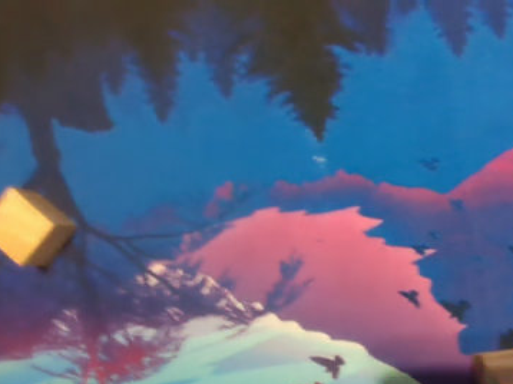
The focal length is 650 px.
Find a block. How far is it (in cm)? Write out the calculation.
Location: (25, 224)
Endpoints: (5, 253), (48, 202)
Size in the image = sqrt((48 - 5)**2 + (253 - 202)**2) = 67 px
Physical size ~ 3.6 cm
Depth = focal length * physical size / size in the image = 650 * 3.6 / 67 = 34.9 cm
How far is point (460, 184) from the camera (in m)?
0.363
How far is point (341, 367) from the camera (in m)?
0.370
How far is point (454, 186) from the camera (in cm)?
36.3
